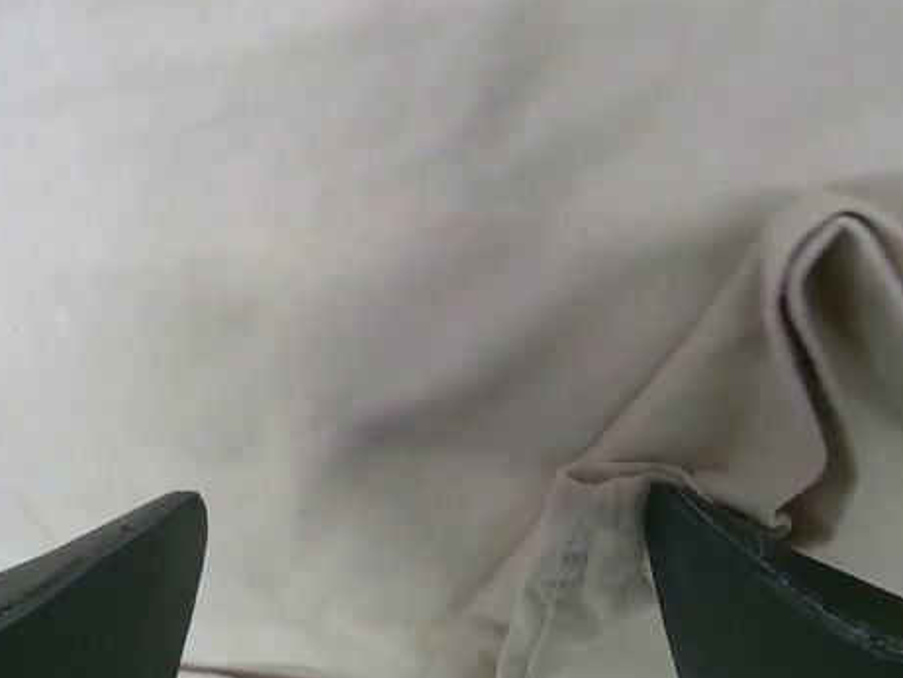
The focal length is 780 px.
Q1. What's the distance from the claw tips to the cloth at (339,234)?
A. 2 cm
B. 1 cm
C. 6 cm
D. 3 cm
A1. C. 6 cm

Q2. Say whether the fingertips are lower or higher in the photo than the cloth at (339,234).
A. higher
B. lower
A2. B. lower

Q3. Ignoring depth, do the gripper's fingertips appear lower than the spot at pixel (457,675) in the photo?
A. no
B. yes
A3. A. no

